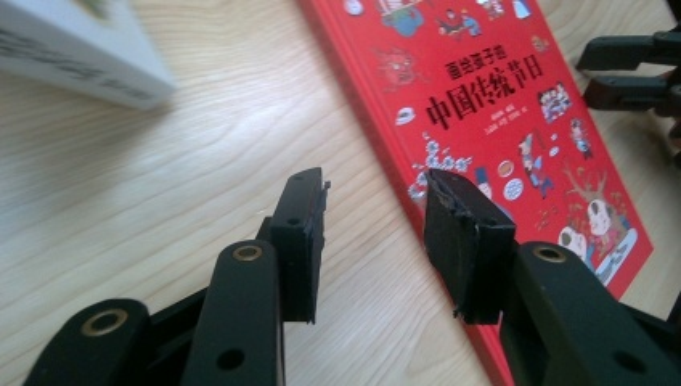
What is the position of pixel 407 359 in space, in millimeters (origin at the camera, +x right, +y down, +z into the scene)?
(30, 75, 156)

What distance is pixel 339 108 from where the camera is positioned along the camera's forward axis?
16.5cm

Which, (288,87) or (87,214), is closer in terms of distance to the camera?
(87,214)

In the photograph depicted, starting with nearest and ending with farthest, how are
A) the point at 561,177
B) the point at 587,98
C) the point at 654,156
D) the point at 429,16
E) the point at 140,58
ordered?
the point at 140,58
the point at 429,16
the point at 561,177
the point at 587,98
the point at 654,156

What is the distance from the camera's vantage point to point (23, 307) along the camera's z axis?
102mm

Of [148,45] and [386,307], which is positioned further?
[386,307]

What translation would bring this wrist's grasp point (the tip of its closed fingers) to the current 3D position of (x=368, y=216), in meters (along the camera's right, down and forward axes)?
(0.003, 0.009, 0.050)

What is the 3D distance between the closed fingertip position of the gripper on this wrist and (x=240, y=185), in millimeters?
56

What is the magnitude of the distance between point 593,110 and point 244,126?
0.267 metres

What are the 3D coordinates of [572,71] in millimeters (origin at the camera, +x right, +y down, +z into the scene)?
(178, -93, 265)

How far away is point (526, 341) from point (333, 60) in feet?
0.464

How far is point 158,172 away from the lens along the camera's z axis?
0.125m

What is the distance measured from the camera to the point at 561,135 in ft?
0.731

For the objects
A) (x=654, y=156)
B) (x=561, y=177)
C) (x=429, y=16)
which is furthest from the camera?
(x=654, y=156)

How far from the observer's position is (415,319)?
162 mm

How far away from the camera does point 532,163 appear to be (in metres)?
0.204

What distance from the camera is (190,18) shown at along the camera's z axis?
140 millimetres

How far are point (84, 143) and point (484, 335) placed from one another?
183 millimetres

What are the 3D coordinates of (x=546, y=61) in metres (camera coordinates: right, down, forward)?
(0.139, -0.088, 0.233)

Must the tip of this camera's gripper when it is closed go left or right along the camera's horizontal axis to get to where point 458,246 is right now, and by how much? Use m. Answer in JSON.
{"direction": "right", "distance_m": 0.019}

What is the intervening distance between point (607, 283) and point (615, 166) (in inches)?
4.02

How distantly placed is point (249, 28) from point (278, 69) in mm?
21

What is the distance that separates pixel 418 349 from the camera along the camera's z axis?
0.160 m

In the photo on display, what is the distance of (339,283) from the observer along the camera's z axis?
0.488 feet

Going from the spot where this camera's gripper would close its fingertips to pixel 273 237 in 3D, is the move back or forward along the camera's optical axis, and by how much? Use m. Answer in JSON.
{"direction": "back", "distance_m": 0.036}

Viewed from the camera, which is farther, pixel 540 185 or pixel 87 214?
pixel 540 185

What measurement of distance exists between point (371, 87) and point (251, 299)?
0.126 metres
